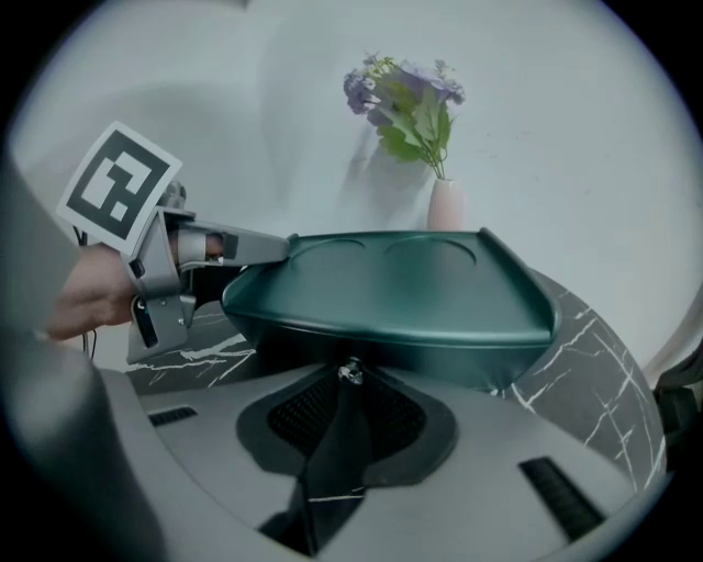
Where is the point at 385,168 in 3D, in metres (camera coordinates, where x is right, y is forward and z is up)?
(0.064, 0.297, 0.228)

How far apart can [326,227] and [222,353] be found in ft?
1.231

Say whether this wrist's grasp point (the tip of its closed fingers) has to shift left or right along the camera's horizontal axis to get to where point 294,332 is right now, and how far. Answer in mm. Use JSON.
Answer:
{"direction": "left", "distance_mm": 33}

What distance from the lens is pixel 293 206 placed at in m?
0.451

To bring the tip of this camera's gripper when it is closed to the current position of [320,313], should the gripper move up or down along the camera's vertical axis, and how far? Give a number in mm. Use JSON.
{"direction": "up", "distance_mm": 31}

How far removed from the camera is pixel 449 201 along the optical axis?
0.199 metres

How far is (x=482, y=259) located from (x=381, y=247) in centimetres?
9.7

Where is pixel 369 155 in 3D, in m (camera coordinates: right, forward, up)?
(0.034, 0.293, 0.257)

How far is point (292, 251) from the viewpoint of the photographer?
0.196m

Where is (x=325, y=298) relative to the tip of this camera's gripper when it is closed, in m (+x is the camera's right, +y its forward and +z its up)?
(-0.013, 0.013, 0.040)

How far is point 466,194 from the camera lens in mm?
254

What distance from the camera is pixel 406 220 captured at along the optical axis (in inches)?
13.37

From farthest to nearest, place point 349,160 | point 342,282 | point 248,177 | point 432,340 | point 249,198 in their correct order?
1. point 249,198
2. point 248,177
3. point 349,160
4. point 342,282
5. point 432,340

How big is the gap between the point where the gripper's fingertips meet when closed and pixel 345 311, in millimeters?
33

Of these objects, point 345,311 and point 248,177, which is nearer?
point 345,311

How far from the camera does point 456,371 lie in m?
0.090

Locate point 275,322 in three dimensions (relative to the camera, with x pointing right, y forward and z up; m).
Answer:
(-0.056, 0.111, -0.030)

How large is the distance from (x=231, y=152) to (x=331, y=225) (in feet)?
1.410

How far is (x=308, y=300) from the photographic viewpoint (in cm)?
12.1

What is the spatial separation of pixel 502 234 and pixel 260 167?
0.629 metres

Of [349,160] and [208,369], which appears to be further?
[349,160]

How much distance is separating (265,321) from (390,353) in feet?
0.299

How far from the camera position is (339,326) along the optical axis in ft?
0.322

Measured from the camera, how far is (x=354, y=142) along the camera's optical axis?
0.287m

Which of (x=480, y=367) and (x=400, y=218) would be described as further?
(x=400, y=218)

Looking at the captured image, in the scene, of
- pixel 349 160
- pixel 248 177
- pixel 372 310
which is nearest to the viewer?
pixel 372 310

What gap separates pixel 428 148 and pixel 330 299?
227mm
